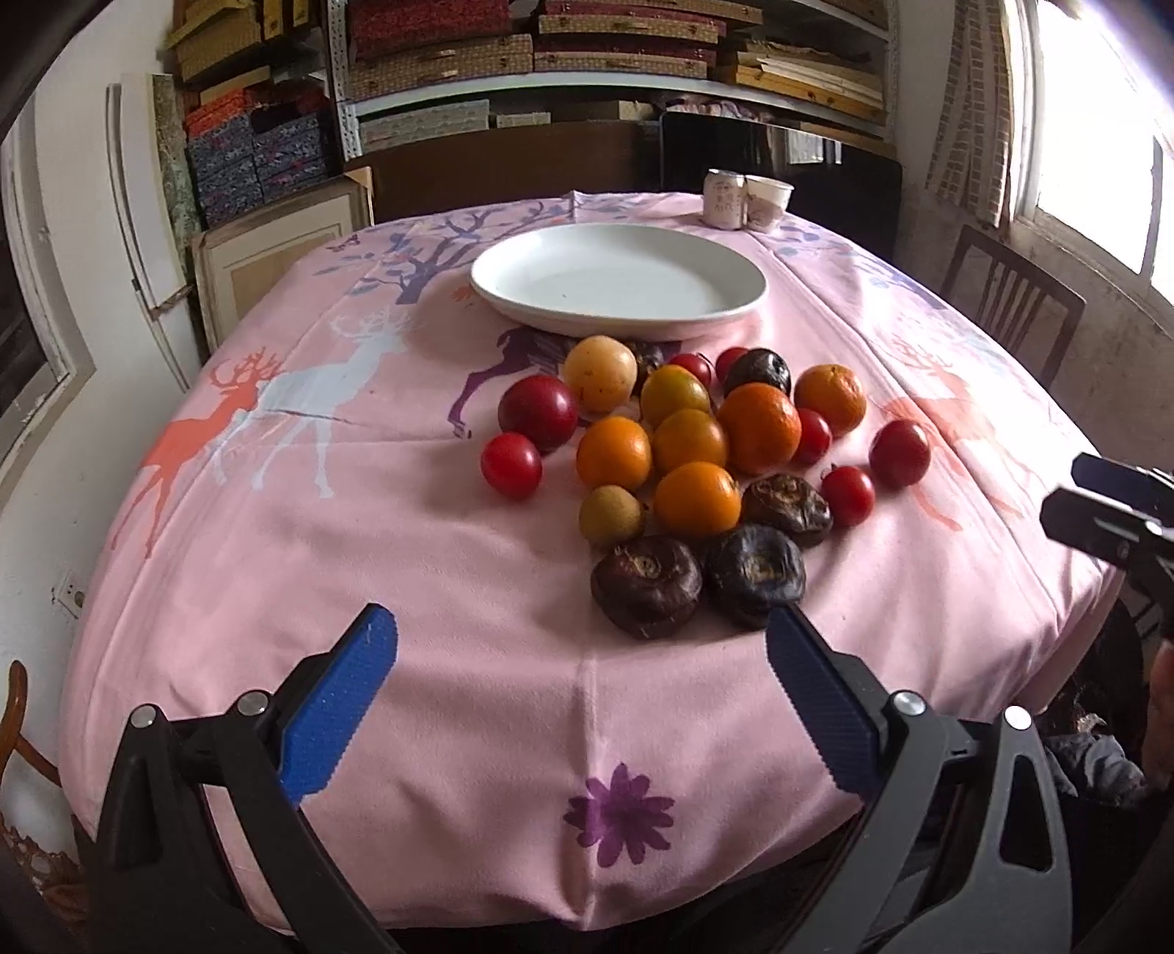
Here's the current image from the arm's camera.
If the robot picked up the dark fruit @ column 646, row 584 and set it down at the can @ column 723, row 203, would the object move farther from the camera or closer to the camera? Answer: farther
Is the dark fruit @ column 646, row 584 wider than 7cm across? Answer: no
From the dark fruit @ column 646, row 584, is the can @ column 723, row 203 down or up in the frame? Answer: up
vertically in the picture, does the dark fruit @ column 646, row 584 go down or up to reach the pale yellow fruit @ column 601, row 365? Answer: up
